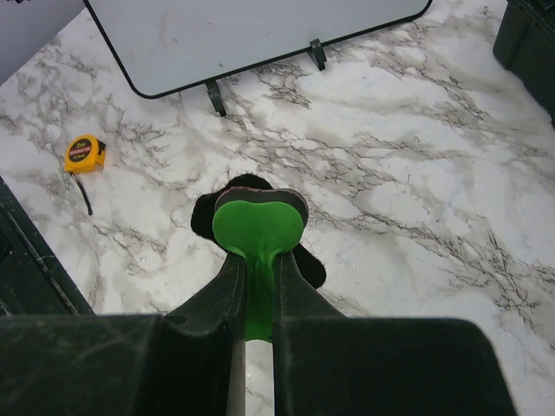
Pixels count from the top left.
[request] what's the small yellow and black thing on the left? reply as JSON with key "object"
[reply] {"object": "tape measure"}
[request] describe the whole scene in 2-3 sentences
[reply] The view looks down on a white surface with grey marble veining, with dark gripper fingers coming in from the bottom around a green object with a dark brown and black part behind it. A yellow tape measure lies on the left and a white board with black edging and small black feet is at the top. Dark box-like items are partly visible at the lower left and upper right.
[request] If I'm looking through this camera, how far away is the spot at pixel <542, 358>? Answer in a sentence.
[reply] The estimated depth of the spot at pixel <542, 358> from the camera is 29.3 centimeters.
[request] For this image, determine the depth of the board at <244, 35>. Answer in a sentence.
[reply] The picture puts the board at <244, 35> at a depth of 44.0 centimeters.
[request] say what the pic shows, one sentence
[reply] A gripper's dark fingers around a bright green object over a white marble-patterned surface, with a tape measure and a white board nearby.
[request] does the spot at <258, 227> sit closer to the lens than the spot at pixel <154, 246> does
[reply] Yes
